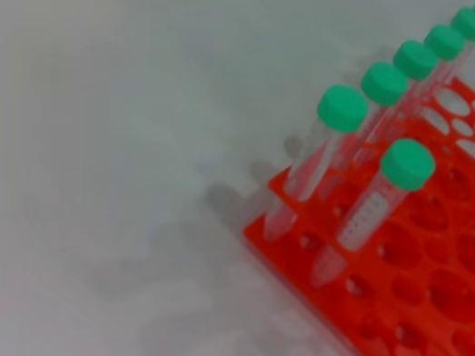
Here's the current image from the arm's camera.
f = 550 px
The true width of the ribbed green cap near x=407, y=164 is nineteen millimetres.
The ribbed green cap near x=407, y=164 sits two hundred fourteen millimetres from the camera.
